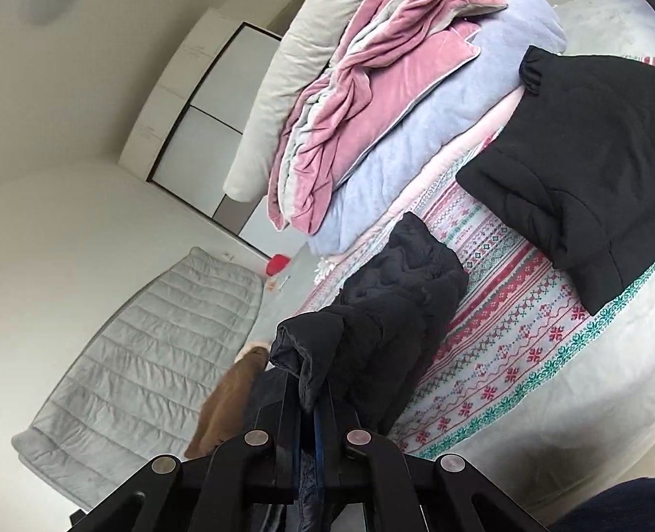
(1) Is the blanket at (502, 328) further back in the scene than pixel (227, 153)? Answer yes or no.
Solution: No
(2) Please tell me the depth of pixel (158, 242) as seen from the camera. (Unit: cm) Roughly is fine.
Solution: Close to 197 cm.
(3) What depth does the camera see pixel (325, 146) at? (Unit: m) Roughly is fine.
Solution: Somewhere near 0.70 m.
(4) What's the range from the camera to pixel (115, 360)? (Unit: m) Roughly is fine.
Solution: About 0.98 m.
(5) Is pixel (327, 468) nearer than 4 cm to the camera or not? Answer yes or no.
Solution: No
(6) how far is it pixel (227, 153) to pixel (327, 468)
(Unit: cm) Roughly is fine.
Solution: approx 271 cm
